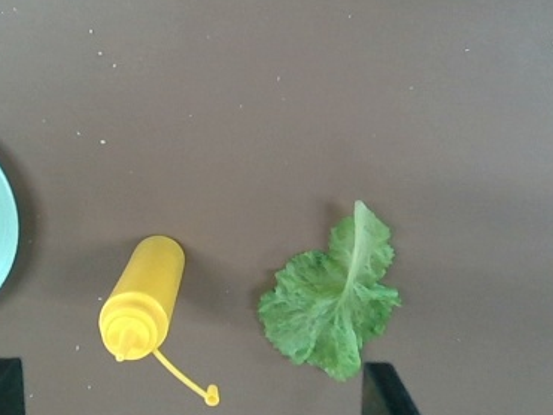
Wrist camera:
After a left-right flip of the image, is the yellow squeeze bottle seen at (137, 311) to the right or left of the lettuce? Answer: right
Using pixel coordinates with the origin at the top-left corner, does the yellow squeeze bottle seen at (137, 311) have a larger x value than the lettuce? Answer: no
